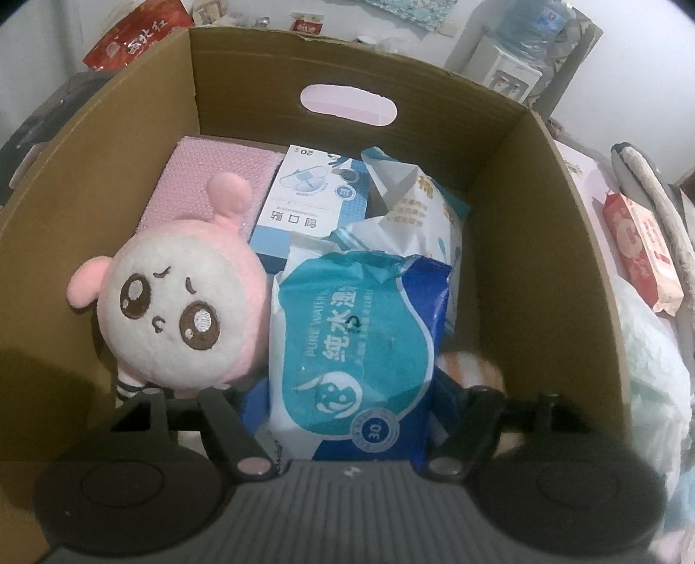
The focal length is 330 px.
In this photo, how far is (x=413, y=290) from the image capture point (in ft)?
0.438

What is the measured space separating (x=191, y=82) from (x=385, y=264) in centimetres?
22.0

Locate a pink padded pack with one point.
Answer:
(208, 173)

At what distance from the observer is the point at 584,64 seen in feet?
3.443

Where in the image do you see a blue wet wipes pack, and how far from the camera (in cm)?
(352,329), 12.9 cm

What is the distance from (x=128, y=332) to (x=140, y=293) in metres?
0.018

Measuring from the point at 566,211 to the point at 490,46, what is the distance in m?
1.505

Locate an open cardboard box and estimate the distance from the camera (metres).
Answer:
(543,217), 0.184 metres

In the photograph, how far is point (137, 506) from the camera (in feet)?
0.132

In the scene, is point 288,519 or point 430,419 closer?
point 288,519

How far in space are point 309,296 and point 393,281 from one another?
1.40 inches

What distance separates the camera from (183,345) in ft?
0.406

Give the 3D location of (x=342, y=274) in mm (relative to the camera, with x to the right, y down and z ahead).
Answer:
(-4, -8, 138)

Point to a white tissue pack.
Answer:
[417, 204]

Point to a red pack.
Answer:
[643,251]

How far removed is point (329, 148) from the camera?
263mm

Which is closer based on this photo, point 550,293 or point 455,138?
point 550,293

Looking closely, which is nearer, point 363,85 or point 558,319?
point 558,319

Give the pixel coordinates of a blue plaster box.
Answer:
[304,191]

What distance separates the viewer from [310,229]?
7.96 inches

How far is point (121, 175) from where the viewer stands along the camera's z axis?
15.2 centimetres

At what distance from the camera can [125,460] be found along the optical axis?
0.170 ft

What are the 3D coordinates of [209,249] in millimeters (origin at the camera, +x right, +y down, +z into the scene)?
(-62, -19, 134)
